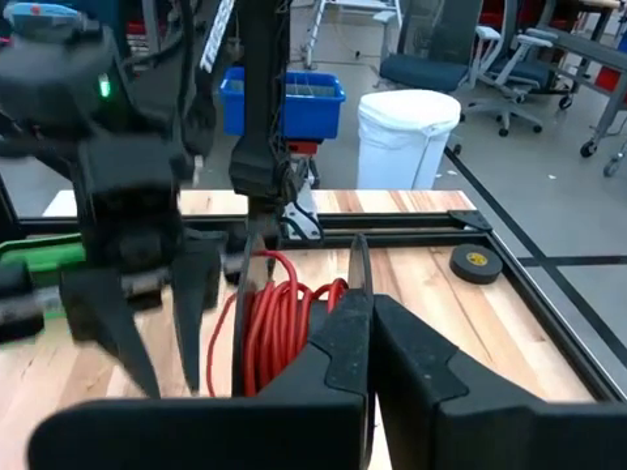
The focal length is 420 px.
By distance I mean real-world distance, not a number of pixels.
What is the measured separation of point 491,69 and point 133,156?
3.616 m

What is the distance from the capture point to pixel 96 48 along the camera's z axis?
256 mm

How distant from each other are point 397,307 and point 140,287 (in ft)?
0.692

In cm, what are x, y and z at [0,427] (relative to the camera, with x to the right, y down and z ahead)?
(-29.7, 18.3, 40.8)

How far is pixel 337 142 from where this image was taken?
286.3 centimetres

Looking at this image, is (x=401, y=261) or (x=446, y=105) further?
(x=446, y=105)

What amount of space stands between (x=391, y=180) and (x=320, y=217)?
1192 mm

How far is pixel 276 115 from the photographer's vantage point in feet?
1.800

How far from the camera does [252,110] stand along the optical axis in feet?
1.746

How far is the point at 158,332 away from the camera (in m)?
0.513

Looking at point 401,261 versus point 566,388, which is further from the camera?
point 401,261

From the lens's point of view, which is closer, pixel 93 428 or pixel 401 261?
pixel 93 428

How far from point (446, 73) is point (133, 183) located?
2779 mm

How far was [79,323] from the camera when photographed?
24.3 cm

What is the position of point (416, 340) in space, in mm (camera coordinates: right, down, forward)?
(19, 19, 77)

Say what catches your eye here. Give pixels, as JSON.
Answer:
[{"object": "red coils", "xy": [272, 327]}]

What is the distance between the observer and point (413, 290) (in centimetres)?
60.3

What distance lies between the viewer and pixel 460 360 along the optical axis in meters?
0.069
